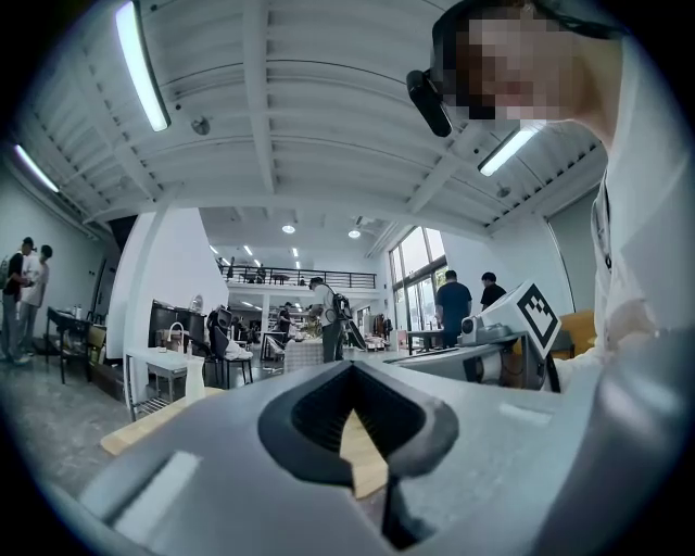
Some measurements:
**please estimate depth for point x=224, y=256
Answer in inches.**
Around 265.3 inches.

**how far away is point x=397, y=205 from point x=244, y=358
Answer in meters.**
Around 2.932 meters.

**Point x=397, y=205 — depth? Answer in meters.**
Around 2.125 meters.

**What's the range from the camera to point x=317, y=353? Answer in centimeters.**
Around 229.7 centimeters.

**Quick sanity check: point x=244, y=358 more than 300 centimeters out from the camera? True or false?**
False.

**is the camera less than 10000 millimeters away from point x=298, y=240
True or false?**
True.

